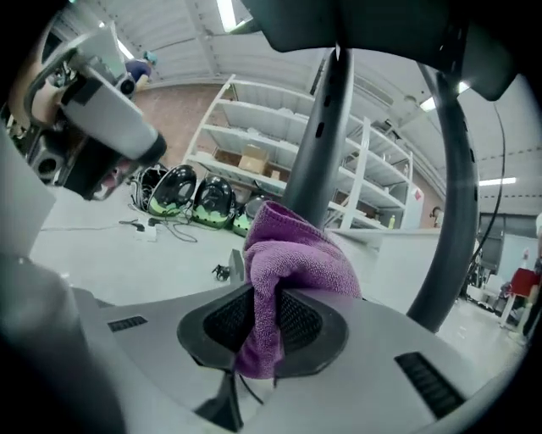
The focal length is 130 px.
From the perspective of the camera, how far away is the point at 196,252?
0.525m

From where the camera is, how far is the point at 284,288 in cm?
9.5

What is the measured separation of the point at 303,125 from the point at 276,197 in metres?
1.059

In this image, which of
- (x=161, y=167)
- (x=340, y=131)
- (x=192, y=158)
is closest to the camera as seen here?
(x=340, y=131)

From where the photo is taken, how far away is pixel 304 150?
0.403 ft

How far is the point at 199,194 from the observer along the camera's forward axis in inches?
36.17

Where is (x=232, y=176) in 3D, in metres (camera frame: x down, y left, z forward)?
(-0.609, 0.525, 1.775)

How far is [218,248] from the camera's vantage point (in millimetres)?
660

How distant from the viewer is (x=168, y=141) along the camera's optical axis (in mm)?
1891

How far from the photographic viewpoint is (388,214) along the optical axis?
167.8 centimetres

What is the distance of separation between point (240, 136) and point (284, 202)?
151.7cm

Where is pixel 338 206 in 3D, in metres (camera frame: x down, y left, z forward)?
(-0.136, -0.773, 1.318)

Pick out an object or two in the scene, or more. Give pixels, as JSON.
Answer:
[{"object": "purple cloth", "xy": [292, 247]}]

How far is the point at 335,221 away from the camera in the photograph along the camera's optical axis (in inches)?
78.59

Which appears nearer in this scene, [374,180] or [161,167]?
[161,167]

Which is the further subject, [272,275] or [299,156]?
[299,156]

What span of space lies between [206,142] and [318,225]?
2.491 meters

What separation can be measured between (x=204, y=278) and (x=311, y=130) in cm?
46.8
